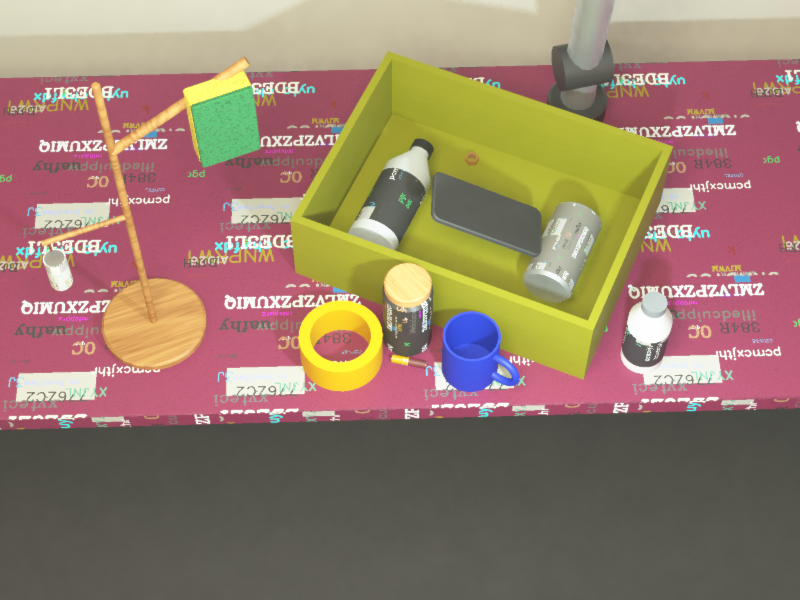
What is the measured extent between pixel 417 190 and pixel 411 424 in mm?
914

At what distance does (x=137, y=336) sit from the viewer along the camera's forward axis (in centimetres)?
205.6

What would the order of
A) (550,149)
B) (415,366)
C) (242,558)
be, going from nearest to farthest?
(415,366)
(550,149)
(242,558)

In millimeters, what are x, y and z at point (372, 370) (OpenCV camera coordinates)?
(-34, 88, 2022)

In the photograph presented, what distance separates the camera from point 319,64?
254.5 cm

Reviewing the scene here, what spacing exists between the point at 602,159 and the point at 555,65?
14.7cm

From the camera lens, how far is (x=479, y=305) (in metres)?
1.998

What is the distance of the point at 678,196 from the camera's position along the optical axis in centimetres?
218.8

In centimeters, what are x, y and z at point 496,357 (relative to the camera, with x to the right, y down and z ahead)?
(11.7, 7.0, 197.7)

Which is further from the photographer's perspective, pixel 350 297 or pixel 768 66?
pixel 768 66

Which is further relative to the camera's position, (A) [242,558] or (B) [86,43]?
(A) [242,558]

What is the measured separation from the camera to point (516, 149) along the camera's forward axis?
7.240ft

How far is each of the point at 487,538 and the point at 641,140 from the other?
0.990 metres

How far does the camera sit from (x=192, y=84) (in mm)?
2292

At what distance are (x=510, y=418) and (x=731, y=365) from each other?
3.129ft

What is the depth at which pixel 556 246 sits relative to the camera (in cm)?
206.2

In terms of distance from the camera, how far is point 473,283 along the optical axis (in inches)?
77.62
